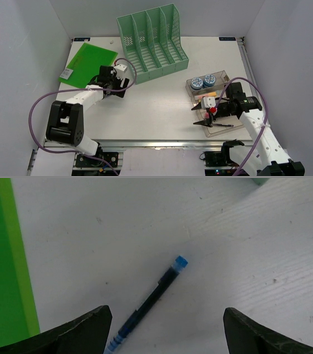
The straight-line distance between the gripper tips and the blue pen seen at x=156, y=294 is 3 cm.
